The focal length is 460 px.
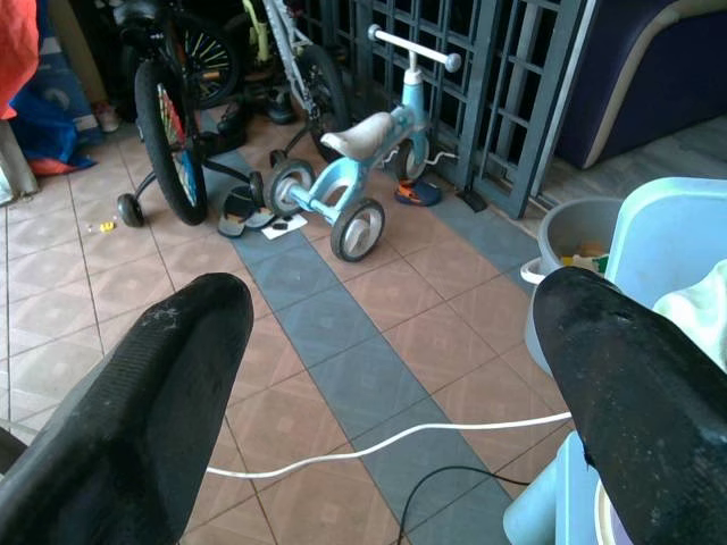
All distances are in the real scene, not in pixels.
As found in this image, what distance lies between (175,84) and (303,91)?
38.5 centimetres

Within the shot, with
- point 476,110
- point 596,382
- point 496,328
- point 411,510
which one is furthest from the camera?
point 476,110

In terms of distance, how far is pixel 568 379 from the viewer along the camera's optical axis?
9.0 cm

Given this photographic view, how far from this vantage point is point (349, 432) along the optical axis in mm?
928

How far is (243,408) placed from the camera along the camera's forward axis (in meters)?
0.97

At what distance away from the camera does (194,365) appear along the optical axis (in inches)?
2.87

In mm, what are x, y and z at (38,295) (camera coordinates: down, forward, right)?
(63, 1190, -855)

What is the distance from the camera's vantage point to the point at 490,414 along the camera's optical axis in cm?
94.5

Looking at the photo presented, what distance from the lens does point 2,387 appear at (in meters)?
1.00

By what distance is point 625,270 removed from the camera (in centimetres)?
42.7

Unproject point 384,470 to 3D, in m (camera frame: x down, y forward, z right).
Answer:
(0.376, 0.876, 0.027)

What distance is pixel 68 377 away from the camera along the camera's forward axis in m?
1.02

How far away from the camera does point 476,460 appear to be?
2.898ft

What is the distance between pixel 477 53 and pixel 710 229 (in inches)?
38.66

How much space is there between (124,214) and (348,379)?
0.82m

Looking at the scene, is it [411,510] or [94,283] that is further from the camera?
[94,283]

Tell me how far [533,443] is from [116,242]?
47.16 inches

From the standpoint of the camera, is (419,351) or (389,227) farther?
(389,227)

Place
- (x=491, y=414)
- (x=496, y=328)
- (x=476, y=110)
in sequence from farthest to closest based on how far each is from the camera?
(x=476, y=110), (x=496, y=328), (x=491, y=414)

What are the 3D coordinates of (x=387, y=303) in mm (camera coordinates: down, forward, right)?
(80, 1152, 44)

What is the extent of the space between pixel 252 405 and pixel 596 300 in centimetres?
97.3

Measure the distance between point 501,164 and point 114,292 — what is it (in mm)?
1110

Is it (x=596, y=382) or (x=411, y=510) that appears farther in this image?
(x=411, y=510)
